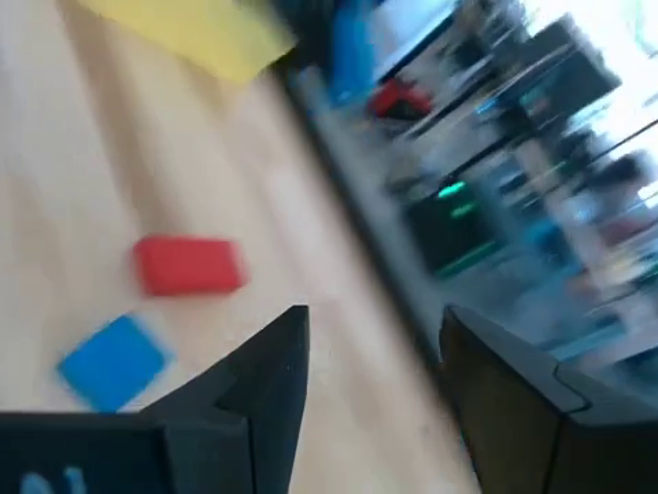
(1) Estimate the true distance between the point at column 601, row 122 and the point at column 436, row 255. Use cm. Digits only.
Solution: 125.4
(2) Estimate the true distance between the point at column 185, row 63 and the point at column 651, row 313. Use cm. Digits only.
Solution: 302.5
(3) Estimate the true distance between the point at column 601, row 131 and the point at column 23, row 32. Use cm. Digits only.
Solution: 304.8
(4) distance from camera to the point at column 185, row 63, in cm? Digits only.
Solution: 37.3
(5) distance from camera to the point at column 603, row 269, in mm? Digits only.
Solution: 2611
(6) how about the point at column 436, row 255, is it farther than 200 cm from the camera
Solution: Yes
